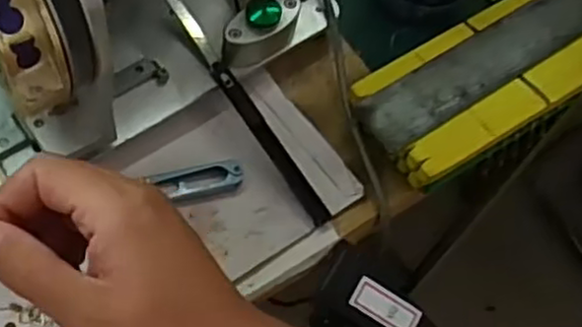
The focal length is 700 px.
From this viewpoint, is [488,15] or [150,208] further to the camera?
[488,15]

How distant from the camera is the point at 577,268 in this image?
112.6 cm

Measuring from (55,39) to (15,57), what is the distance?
0.83 inches

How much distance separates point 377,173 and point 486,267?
74.1 centimetres

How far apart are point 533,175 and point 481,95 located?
27.21 inches

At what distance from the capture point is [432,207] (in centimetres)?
104.7

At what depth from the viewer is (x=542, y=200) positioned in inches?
45.11

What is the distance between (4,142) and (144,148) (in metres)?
0.090

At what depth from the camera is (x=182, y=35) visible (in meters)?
0.482

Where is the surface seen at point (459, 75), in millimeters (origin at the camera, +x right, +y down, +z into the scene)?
(105, -55, 475)

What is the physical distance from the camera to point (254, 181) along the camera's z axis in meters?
0.457

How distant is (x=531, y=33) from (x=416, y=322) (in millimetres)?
239

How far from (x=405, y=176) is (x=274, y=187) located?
84 millimetres

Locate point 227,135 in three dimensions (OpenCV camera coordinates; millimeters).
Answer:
(-43, -18, 467)

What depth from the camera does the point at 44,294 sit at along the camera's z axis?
28.5cm

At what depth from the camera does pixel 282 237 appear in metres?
0.446

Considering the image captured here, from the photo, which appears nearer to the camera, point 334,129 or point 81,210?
point 81,210

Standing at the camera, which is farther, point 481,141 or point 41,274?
point 481,141

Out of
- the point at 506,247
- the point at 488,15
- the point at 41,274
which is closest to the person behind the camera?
the point at 41,274

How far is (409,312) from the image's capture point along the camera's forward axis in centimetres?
34.0

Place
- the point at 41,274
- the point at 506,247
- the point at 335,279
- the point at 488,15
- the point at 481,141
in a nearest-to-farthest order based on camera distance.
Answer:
the point at 41,274
the point at 335,279
the point at 481,141
the point at 488,15
the point at 506,247

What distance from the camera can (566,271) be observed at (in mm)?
1123

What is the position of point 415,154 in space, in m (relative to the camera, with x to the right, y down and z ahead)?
(0.075, -0.005, 0.447)
